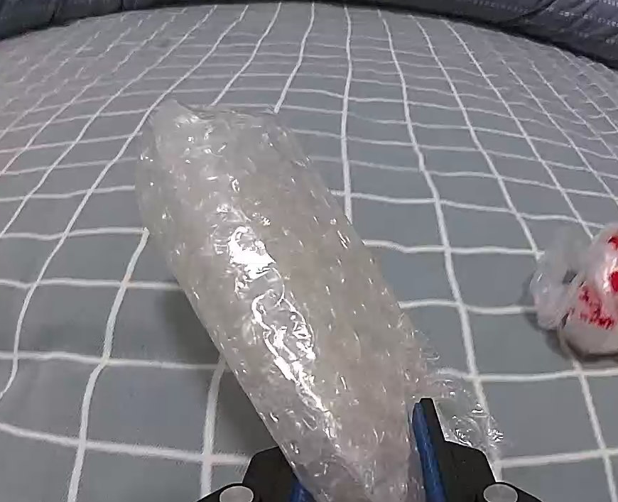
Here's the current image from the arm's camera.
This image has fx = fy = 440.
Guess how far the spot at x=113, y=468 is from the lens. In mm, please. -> 123
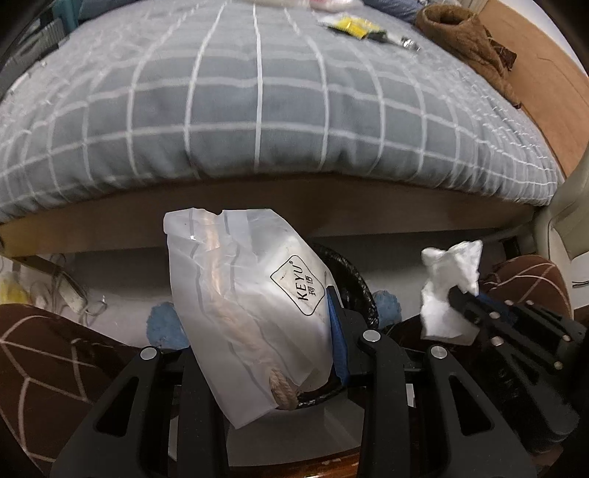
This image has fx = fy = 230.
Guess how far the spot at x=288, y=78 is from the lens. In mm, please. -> 133
